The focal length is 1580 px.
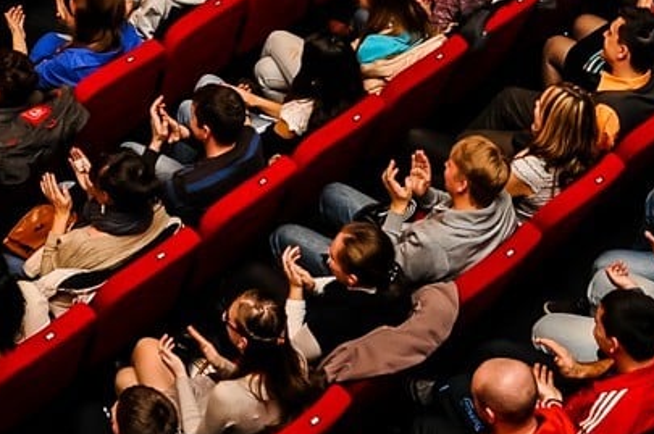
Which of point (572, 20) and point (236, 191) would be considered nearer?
point (236, 191)

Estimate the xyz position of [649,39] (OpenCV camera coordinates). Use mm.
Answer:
(966, -537, 4868)

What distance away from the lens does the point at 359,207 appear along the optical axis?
4.74 meters

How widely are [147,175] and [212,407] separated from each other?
0.70m

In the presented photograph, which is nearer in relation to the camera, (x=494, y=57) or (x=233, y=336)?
(x=233, y=336)

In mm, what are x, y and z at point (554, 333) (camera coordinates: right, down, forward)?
(614, 313, 4443)

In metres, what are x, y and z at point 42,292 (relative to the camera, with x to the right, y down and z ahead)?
(-0.78, 0.21, 4.35)

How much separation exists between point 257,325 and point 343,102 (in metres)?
1.14

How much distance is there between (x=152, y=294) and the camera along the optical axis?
4.35 metres

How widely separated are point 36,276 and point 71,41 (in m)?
1.01

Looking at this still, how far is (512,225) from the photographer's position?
4.52 meters

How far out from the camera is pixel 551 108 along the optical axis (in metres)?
4.58

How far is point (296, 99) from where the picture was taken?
16.2ft

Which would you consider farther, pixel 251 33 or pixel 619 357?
pixel 251 33

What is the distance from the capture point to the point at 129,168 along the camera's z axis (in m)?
4.25

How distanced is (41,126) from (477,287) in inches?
54.6

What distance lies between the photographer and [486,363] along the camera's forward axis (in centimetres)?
381

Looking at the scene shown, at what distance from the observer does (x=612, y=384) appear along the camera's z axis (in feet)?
13.4

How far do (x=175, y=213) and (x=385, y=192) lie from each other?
77 cm

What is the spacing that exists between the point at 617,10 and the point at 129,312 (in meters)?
2.44

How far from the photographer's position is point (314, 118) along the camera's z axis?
16.1 ft
